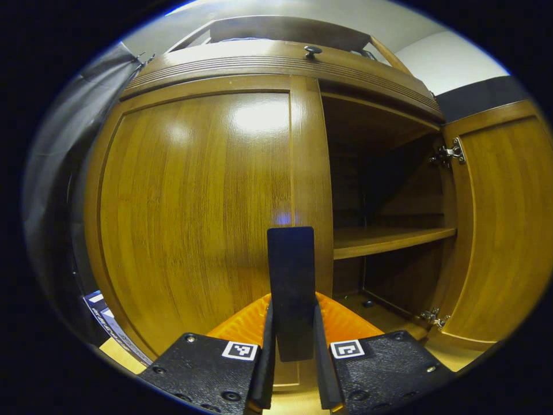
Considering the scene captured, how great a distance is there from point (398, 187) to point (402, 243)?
0.850 feet

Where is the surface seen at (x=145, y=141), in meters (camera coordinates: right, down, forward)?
(-0.135, -0.076, 0.141)

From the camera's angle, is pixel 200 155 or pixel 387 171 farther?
pixel 387 171

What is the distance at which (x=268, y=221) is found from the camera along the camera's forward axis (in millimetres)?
155

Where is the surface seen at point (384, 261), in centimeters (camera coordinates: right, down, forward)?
(29.5, 16.8, 42.4)

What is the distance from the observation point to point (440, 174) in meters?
0.239

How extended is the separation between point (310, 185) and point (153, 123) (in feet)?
0.597

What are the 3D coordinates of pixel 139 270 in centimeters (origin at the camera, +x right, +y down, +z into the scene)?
(-14.1, 7.0, 13.8)

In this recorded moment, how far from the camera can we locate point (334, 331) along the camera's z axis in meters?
0.075

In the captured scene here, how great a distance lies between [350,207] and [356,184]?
3.42 inches

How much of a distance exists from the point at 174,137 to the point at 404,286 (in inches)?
20.83

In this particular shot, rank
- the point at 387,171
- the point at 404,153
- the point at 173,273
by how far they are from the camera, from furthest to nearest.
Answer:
the point at 387,171, the point at 404,153, the point at 173,273

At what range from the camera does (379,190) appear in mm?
457

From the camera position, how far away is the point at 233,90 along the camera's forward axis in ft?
0.513

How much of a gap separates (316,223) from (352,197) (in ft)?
1.418

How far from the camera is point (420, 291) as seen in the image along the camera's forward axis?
0.264m

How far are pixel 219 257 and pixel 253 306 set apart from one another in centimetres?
5.7

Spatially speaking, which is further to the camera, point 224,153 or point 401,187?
point 401,187

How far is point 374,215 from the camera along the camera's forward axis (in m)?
0.483

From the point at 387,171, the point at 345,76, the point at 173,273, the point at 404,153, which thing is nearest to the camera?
the point at 173,273

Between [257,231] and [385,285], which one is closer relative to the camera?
[257,231]

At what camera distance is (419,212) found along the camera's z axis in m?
0.304

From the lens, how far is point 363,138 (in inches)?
13.17
